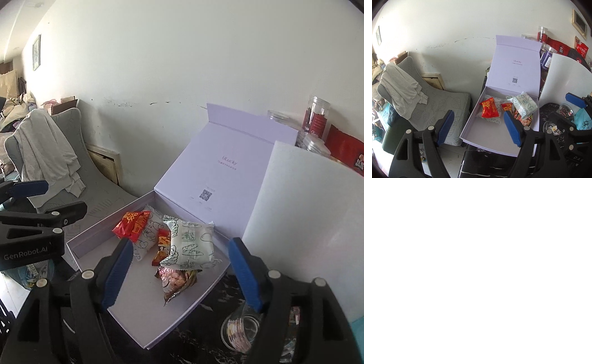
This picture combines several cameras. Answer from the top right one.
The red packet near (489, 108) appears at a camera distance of 26.0 centimeters.
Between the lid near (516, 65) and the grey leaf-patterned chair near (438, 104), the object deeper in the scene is the grey leaf-patterned chair.
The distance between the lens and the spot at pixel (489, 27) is 39.2 centimeters.
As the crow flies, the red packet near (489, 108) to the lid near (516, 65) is 21.2 centimeters.
